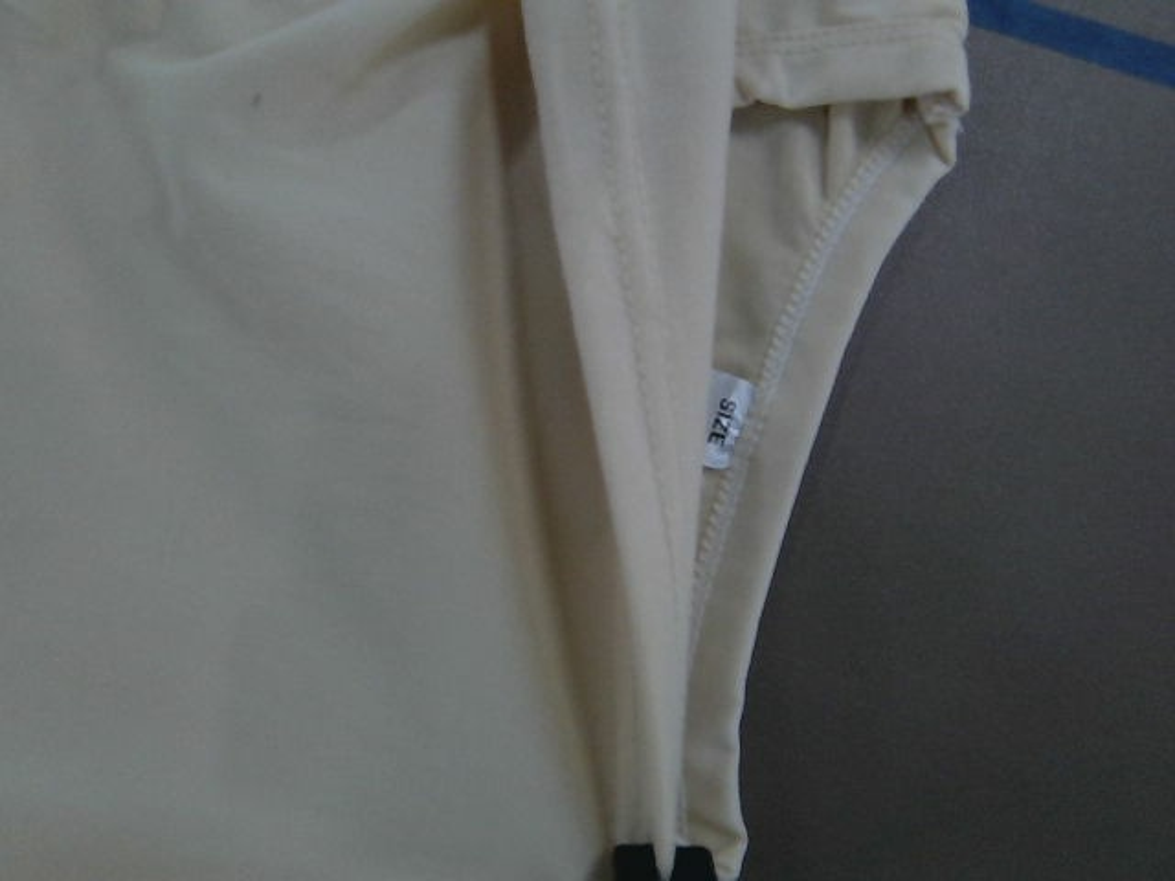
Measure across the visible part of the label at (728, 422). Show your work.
Physical size ≈ 2.0 cm
Edge pixels: (724, 468), (733, 377)
Size in pixels = sqrt((733 - 724)^2 + (468 - 377)^2) = 91 px
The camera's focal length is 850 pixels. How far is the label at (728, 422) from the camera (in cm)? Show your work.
Distance from the camera = focal length * physical size / size in pixels = 850 * 2.0 / 91 = 18.7 cm
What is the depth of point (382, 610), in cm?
17.9
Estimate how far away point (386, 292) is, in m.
0.184
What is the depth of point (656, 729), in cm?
16.0
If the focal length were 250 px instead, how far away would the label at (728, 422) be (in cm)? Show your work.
Distance from the camera = focal length * physical size / size in pixels = 250 * 2.0 / 91 = 5.5 cm
